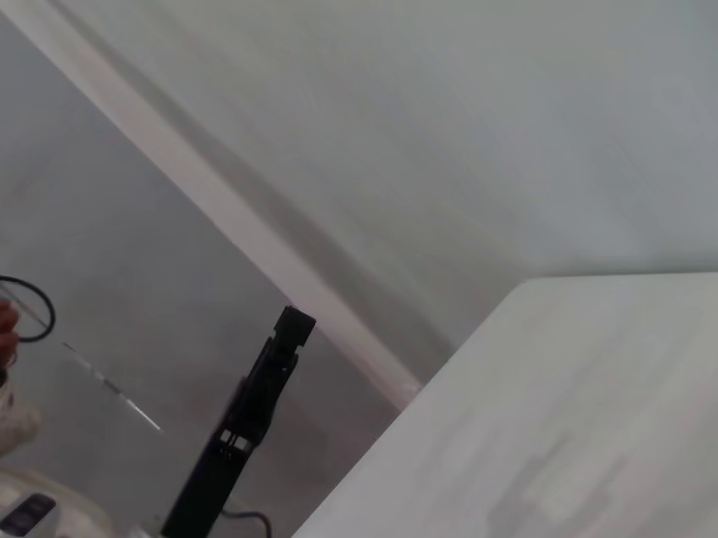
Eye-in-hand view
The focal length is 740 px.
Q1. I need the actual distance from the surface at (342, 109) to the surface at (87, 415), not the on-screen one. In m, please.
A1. 0.988m.

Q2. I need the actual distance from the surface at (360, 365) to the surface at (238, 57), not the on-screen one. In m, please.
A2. 0.822m.

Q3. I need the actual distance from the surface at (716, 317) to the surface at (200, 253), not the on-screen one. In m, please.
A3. 1.210m.

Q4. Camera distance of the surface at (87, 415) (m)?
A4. 1.548m.

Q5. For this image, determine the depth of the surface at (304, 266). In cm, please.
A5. 160.5cm.

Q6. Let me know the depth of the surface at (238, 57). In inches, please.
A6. 39.6in.

